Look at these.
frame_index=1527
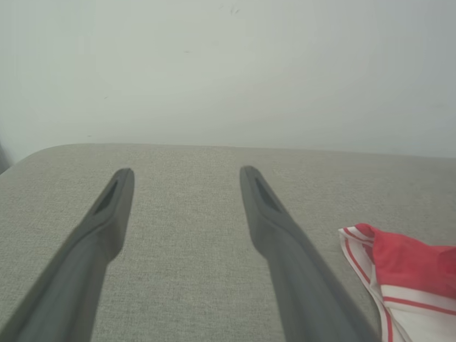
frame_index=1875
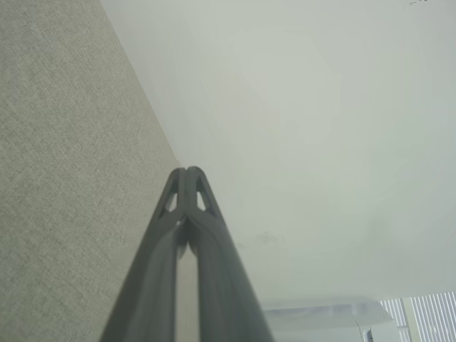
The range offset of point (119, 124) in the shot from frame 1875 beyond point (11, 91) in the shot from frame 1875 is 5 in.
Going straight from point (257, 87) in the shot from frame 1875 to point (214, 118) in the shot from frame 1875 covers 5 in.
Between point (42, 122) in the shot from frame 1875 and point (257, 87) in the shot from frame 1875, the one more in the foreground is point (42, 122) in the shot from frame 1875.
